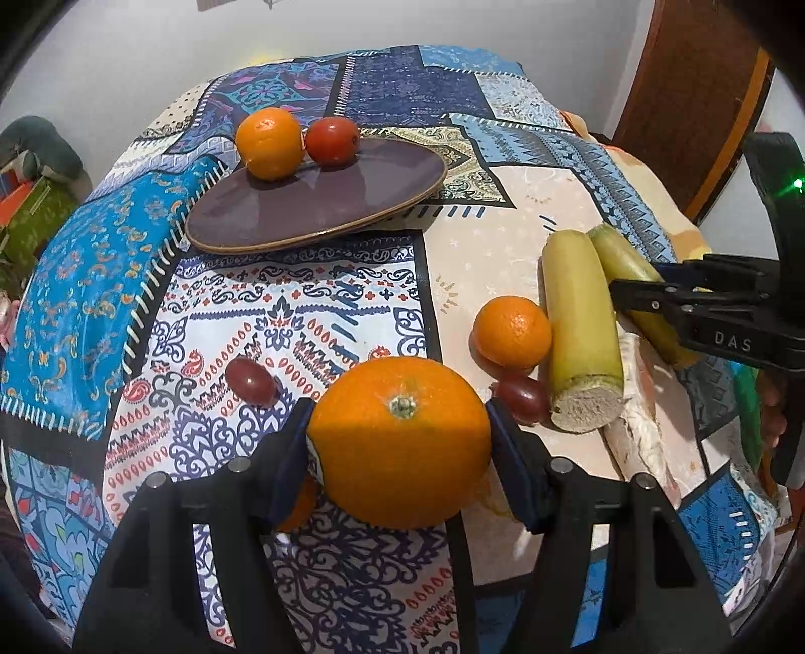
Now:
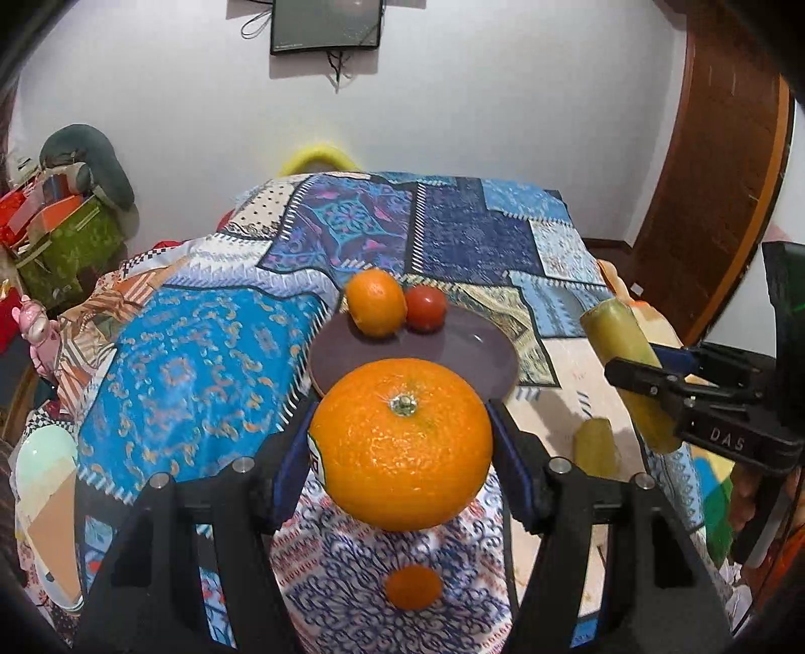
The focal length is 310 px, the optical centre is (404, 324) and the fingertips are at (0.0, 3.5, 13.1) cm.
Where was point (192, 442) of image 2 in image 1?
[75, 331]
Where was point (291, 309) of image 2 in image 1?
[185, 176]
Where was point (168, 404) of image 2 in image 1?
[59, 299]
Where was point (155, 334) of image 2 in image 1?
[62, 243]
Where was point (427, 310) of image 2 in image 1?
[332, 138]
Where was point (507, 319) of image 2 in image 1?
[443, 149]
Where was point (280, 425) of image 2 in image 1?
[149, 288]
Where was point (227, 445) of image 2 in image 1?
[104, 324]
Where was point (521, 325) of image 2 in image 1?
[462, 155]
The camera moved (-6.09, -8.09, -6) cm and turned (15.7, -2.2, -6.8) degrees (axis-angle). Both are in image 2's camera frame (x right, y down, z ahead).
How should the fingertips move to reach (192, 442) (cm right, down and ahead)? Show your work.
In image 1: (75, 331)
Lens distortion: too large to triangulate
Depth by eye: about 18.7 cm
Right of the camera: about -16.5 cm
Down from the camera: about 9.2 cm
From the fingertips = (right, down, depth) - fingertips = (-16.5, 9.2, 18.7) - (0.0, 3.5, 13.1) = (-16.5, 5.7, 5.6) cm
Would the fingertips close on that exact spot? no
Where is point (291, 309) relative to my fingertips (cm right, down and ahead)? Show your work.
In image 1: (185, 176)
Lens distortion: too large to triangulate
Depth by eye: about 30.7 cm
Right of the camera: about -11.7 cm
Down from the camera: about -1.5 cm
From the fingertips = (right, down, depth) - fingertips = (-11.7, -1.5, 30.7) - (0.0, 3.5, 13.1) = (-11.7, -5.0, 17.6) cm
Would the fingertips close on that exact spot? no
